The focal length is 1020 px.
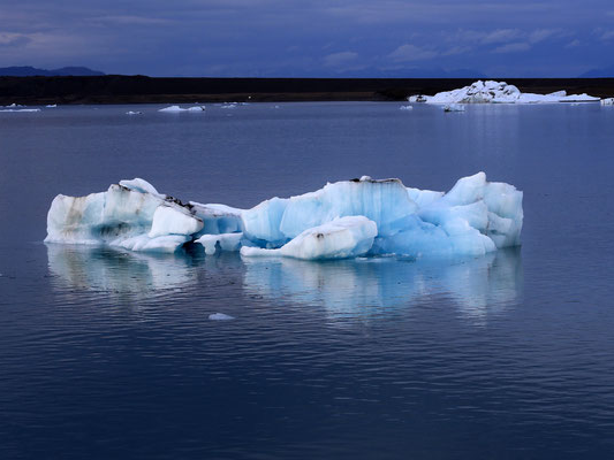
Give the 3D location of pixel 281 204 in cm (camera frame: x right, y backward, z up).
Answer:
(-71, -2885, 73)

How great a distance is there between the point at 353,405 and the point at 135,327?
6584 millimetres

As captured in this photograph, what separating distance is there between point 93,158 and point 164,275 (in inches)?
1717

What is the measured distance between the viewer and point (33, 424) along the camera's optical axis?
15372mm

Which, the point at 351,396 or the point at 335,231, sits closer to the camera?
the point at 351,396

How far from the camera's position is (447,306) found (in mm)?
22167

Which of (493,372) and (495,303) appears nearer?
(493,372)

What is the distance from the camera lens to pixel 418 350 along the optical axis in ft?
61.6

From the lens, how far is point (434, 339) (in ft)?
63.8

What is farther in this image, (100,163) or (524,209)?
(100,163)

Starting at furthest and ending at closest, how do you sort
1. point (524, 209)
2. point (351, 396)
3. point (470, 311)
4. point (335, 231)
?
point (524, 209) > point (335, 231) > point (470, 311) > point (351, 396)

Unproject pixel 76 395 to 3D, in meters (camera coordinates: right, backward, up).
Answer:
(-3.76, -16.70, -2.70)

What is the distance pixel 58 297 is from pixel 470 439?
41.1ft

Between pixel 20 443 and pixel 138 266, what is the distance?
43.8 ft

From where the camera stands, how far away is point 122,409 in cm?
1599

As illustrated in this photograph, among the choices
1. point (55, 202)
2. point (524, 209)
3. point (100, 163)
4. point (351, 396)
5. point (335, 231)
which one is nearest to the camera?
point (351, 396)

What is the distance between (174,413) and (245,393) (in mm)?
1332

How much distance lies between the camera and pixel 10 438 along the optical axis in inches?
583

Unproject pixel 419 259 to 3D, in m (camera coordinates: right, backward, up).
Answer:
(3.05, -27.68, -0.79)

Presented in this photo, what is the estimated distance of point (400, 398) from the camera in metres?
16.2

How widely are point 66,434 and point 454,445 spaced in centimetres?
564

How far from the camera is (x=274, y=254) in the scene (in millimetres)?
28228
